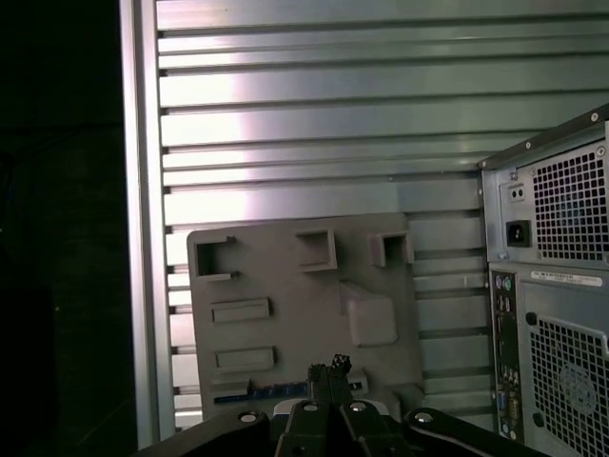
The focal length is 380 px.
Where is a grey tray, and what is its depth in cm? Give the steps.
Location: (285, 286)
Edge pixels: (195, 331), (415, 312)
Apparent span = sqrt((415 - 195)^2 + (331 - 312)^2) = 221 px
Physical span ≈ 21.6 cm
Depth = focal length * physical span / apparent span = 380 * 21.6 / 221 = 37.1 cm
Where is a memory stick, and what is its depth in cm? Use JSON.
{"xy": [258, 393], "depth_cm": 34.9}
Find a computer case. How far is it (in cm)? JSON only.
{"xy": [553, 219], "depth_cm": 29.2}
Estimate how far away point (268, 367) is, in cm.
35.2
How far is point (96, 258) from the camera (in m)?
1.18
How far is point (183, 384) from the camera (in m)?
0.37
